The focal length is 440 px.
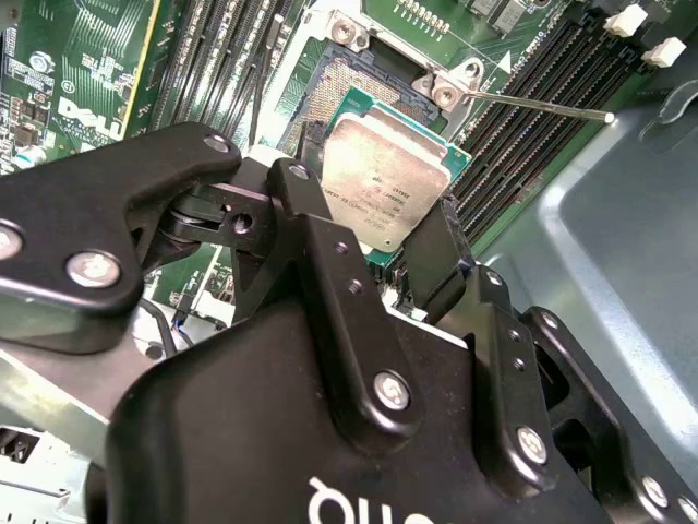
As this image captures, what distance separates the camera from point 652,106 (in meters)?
0.166

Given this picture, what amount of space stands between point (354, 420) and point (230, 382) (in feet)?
0.061

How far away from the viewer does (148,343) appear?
0.935 feet

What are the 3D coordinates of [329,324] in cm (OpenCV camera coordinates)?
(-0.3, 1.1, 7.4)

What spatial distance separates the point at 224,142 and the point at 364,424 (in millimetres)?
79

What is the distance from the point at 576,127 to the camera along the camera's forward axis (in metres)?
0.178

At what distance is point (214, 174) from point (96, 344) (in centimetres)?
5.0

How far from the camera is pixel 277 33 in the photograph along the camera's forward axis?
0.527ft

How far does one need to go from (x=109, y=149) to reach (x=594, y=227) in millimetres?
167

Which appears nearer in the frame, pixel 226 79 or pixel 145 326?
pixel 226 79

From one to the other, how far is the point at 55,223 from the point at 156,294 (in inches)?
7.59

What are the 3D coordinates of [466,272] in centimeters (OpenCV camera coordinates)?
(3.7, 0.4, 13.3)

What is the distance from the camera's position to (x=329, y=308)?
2.98 inches

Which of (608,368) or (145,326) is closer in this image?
(608,368)

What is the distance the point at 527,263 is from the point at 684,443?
3.79 inches

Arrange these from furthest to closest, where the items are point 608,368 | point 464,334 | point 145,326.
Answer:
point 145,326 → point 608,368 → point 464,334

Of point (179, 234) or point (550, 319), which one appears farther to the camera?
point (550, 319)

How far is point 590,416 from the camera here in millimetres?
103

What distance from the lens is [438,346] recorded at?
95 millimetres

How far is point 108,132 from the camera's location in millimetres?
186

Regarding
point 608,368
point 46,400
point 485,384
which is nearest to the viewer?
point 46,400

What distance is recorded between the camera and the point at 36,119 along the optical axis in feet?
0.596

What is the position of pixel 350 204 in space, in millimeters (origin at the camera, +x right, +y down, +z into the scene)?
(1, -20, 153)
